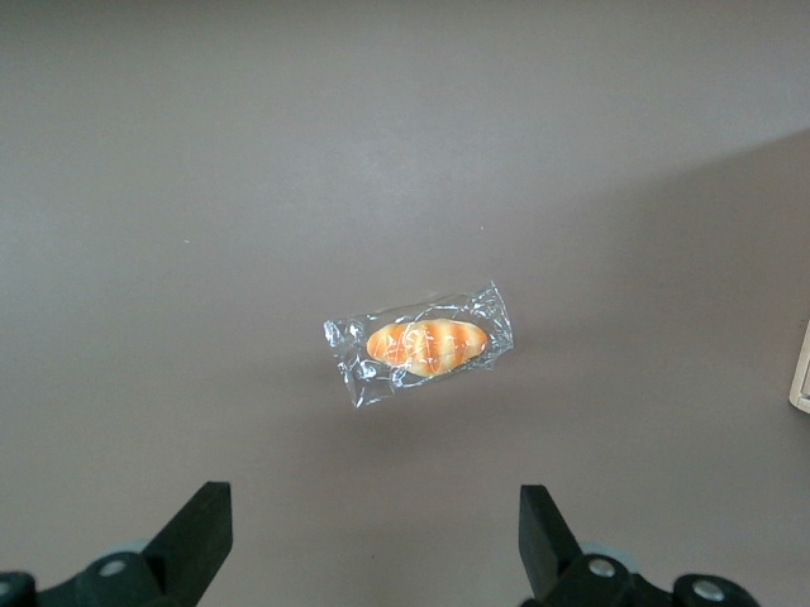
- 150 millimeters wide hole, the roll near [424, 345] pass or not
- yes
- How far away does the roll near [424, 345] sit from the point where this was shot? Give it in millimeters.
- 535 millimeters
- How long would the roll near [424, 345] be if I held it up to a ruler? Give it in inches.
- 5.3 inches
